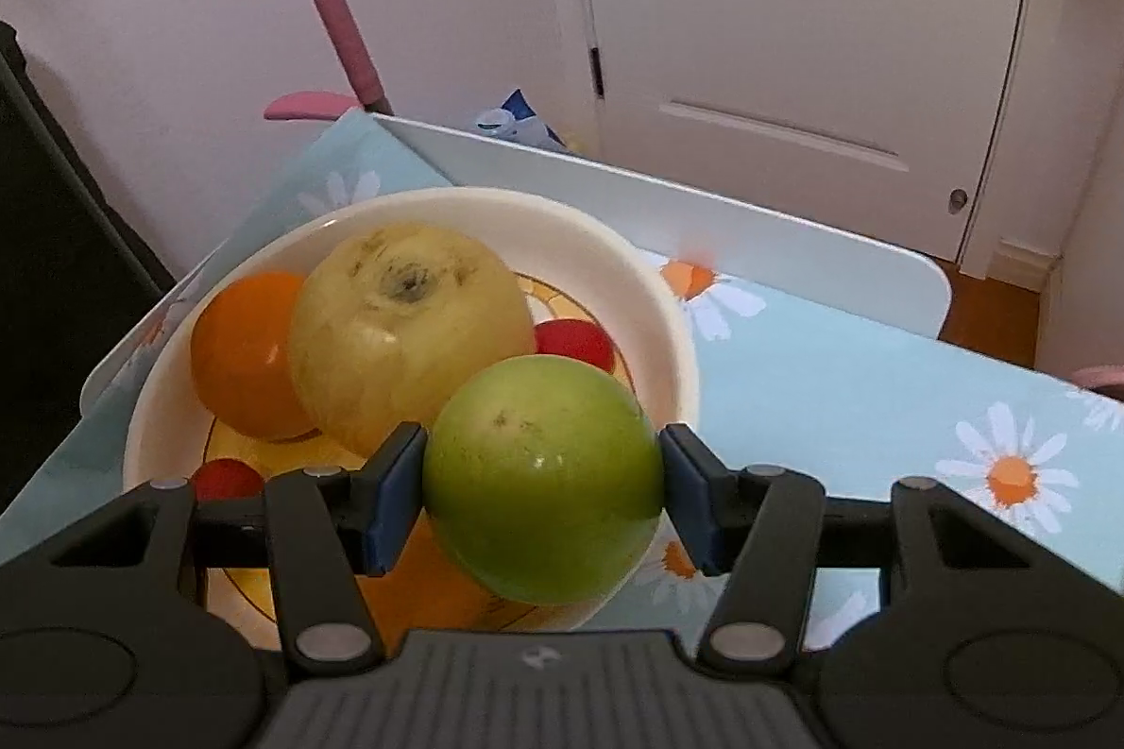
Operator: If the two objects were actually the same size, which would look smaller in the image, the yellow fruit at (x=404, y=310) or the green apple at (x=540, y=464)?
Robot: The yellow fruit
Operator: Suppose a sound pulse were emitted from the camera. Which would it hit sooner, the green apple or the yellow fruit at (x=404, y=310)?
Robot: The green apple
